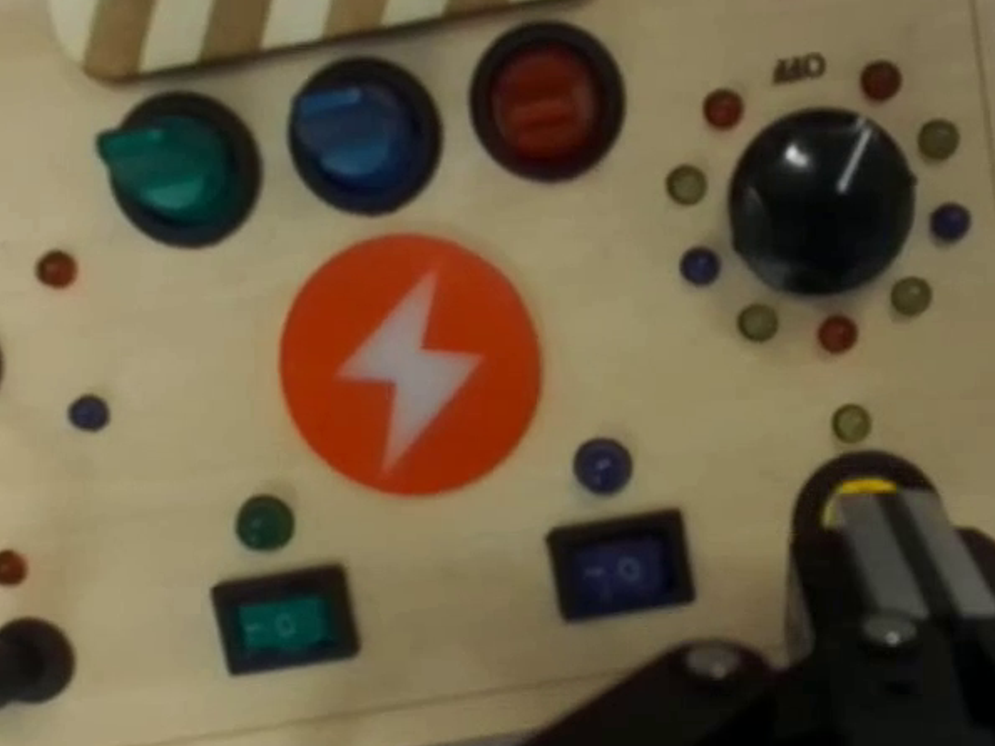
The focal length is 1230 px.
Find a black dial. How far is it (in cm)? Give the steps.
Location: (823, 186)
Opposite edges: (729, 201), (913, 201)
Size in the image = 913 - 729 = 184 px
Actual size ≈ 2.6 cm
Depth = focal length * actual size / size in the image = 1230 * 2.6 / 184 = 17.4 cm
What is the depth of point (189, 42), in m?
0.179
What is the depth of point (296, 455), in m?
0.191
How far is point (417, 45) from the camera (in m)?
0.181
